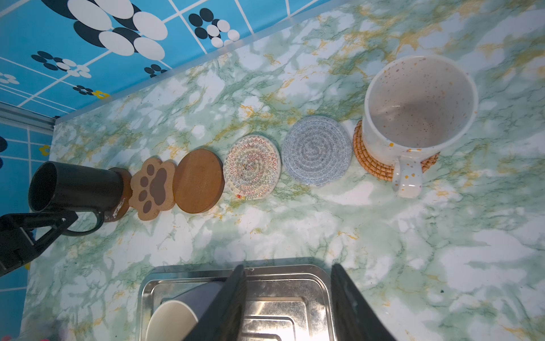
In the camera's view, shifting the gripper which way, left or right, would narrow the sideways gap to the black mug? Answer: Left
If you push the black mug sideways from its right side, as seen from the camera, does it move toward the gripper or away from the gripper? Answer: Away from the gripper
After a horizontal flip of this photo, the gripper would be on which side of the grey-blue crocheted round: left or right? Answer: Right
